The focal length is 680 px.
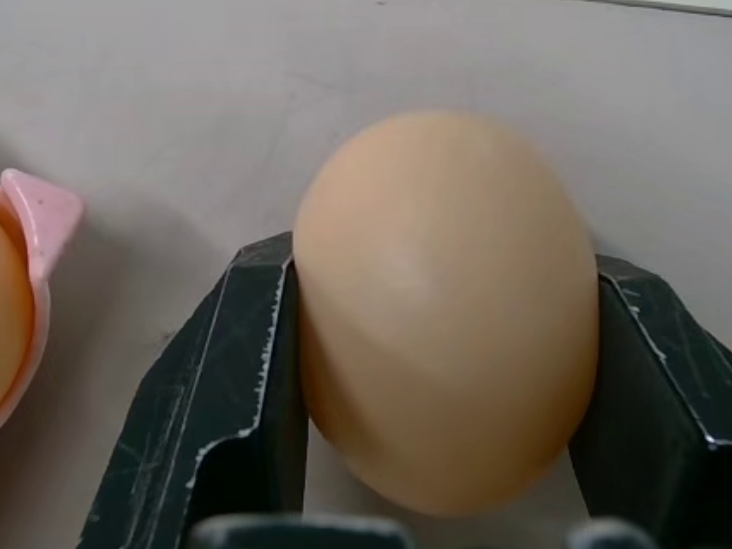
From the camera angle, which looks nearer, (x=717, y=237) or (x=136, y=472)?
(x=136, y=472)

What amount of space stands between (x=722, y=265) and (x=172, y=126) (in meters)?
0.094

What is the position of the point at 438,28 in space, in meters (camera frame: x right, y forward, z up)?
(0.014, 0.125, 0.047)

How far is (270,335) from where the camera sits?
2.64 inches

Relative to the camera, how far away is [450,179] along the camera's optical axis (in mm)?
73

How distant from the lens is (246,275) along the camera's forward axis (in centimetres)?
7.6

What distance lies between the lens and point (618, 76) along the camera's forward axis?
0.119 metres

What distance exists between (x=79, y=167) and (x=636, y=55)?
0.334ft

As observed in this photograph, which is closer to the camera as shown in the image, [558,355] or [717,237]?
[558,355]

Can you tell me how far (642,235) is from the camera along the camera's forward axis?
10.6 centimetres

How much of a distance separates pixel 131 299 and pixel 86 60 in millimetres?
51

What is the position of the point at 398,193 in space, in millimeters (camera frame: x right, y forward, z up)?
(4, 73, 9)

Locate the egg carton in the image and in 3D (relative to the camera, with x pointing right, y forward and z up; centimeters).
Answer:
(28, 217), at (-4.5, 9.1, 0.8)

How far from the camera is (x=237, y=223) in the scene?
111mm

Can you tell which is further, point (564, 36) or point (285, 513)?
point (564, 36)

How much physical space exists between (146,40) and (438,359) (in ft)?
0.302

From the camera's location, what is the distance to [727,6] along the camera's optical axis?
123mm

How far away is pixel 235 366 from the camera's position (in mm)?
64
